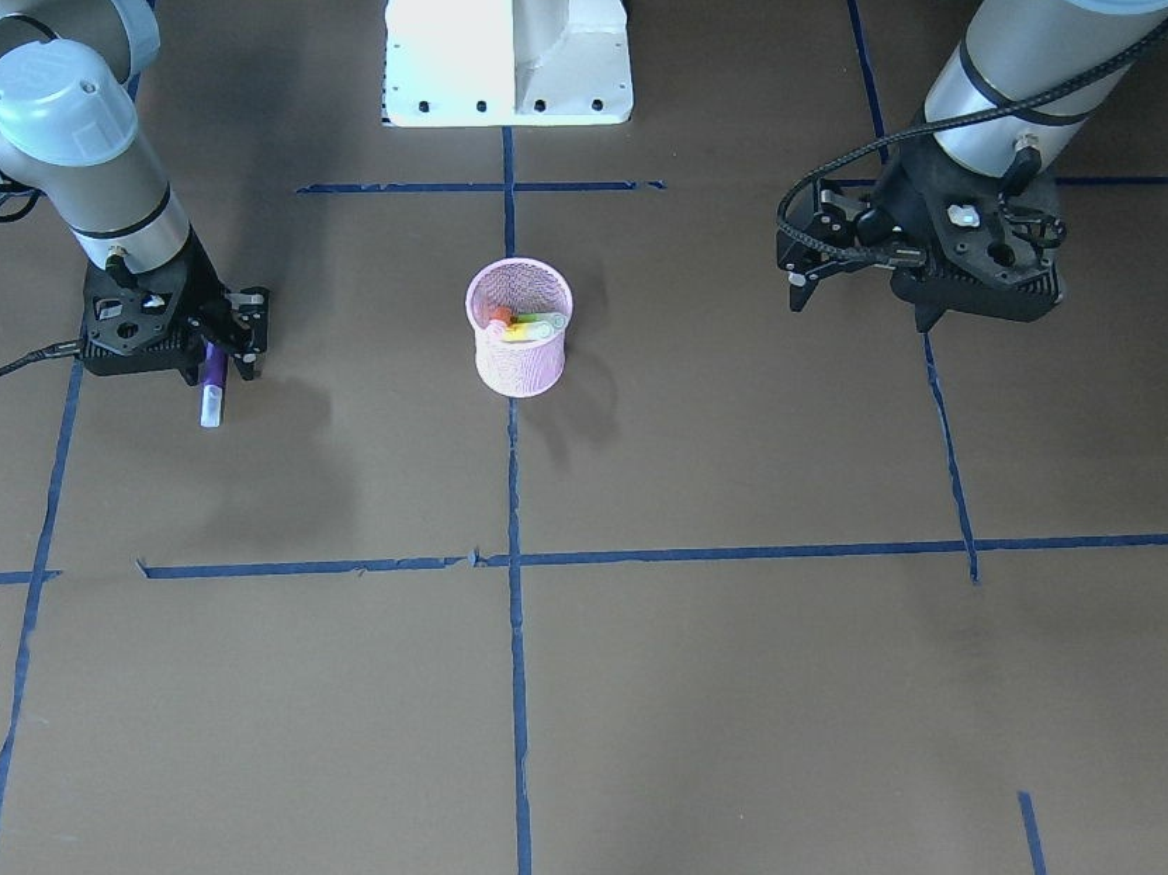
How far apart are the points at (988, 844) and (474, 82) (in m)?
0.863
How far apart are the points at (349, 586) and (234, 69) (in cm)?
59.5
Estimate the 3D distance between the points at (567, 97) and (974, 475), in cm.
56.1
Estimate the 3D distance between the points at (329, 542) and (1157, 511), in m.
0.742
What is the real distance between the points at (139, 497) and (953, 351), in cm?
76.1
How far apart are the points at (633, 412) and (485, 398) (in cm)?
13.7
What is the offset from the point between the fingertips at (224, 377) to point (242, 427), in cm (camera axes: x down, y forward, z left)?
4.6, -0.9, -2.0
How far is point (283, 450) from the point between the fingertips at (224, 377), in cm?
9.0
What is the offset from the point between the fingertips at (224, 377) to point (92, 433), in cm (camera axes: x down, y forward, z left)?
5.1, -2.1, 11.0
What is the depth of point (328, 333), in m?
0.919
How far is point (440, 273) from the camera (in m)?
0.951
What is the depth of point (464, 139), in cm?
101.8
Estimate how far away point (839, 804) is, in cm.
76.3
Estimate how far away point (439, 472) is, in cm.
86.5
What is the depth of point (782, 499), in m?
0.870
